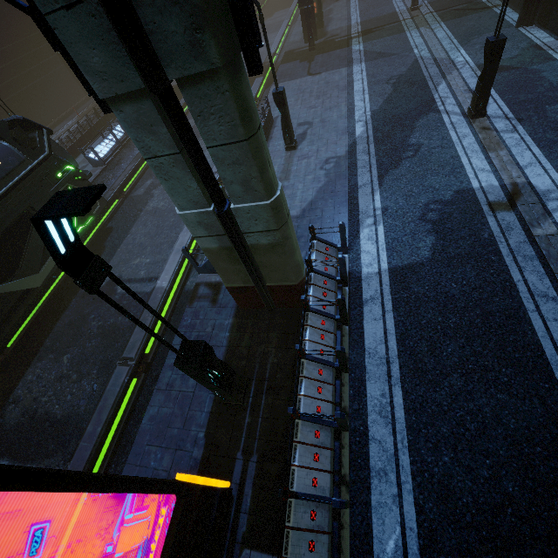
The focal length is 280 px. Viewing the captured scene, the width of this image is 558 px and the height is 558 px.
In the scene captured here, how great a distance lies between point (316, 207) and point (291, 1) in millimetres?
50800

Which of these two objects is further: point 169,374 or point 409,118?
point 409,118

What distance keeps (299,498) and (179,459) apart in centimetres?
320

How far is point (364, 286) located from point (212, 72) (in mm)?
5965

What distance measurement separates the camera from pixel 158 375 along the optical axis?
8.59 meters

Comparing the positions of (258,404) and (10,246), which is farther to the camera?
(10,246)

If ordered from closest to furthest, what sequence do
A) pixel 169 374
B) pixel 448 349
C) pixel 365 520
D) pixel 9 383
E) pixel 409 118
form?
1. pixel 365 520
2. pixel 448 349
3. pixel 169 374
4. pixel 9 383
5. pixel 409 118

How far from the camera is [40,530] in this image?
250 inches

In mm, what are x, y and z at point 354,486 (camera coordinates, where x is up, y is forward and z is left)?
(-3840, 5152, -1393)

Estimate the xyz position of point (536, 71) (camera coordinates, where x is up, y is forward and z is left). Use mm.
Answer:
(8900, 11992, -11074)

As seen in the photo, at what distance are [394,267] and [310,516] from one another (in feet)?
19.6

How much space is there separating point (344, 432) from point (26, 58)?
41.1m

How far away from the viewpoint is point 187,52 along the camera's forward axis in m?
3.31

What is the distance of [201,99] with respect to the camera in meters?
3.76

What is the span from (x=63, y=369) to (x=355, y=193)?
12.3 m

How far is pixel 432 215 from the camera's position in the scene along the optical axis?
859 centimetres

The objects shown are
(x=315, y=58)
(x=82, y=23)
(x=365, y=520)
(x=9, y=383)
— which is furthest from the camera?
(x=315, y=58)

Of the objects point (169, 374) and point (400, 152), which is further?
point (400, 152)

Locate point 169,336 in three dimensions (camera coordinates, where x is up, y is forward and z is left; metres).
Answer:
(-1.95, 9.54, 3.74)

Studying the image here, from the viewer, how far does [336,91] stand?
52.2 ft

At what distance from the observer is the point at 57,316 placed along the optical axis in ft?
38.8

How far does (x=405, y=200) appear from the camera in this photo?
9.30 m

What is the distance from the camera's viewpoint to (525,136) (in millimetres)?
9719
